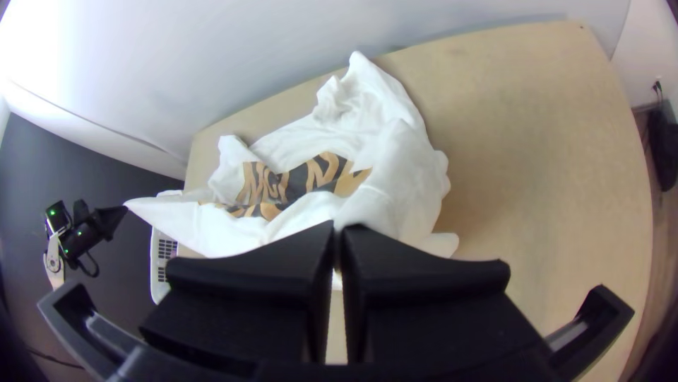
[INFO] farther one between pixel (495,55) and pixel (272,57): pixel (272,57)
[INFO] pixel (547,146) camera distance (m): 0.244
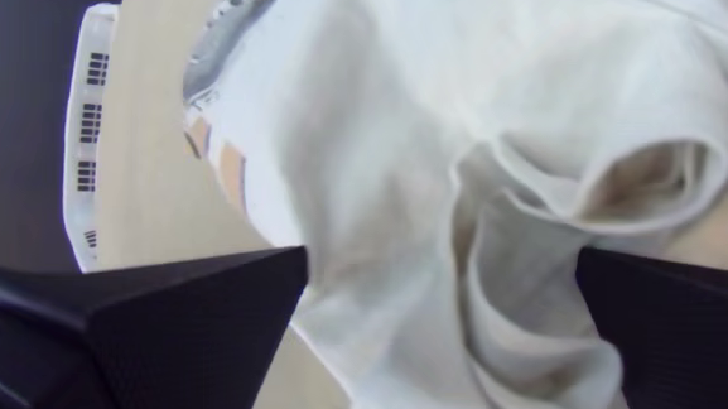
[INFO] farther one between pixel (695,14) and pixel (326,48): pixel (326,48)
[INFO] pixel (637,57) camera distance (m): 0.081
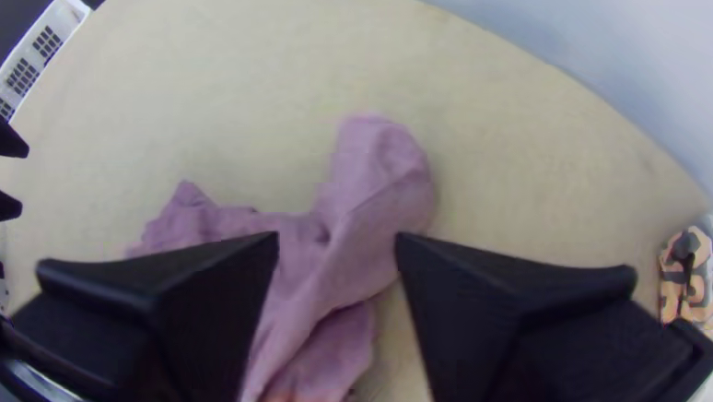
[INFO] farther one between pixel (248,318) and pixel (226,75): pixel (226,75)
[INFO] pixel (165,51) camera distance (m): 0.312
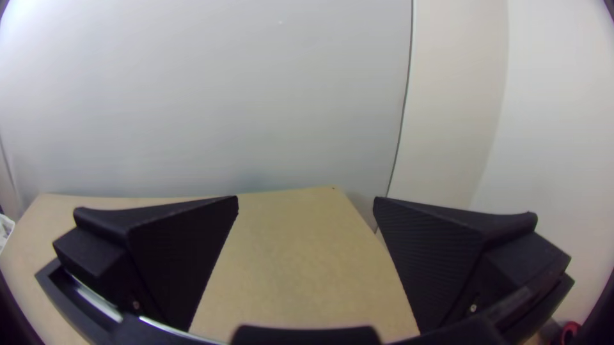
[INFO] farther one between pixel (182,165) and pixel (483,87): pixel (483,87)
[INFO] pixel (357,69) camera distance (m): 0.599
